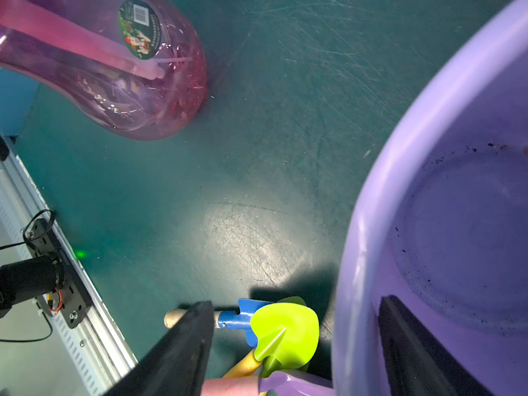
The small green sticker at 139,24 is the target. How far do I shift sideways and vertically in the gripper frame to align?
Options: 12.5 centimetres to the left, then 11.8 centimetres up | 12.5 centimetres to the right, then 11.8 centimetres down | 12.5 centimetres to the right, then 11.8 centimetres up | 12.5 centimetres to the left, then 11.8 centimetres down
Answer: 12.5 centimetres to the left, then 11.8 centimetres up
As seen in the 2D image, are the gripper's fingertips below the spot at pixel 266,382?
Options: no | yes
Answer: no
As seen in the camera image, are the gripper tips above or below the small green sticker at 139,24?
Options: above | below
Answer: below
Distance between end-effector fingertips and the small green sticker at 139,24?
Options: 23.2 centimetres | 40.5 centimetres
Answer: 23.2 centimetres
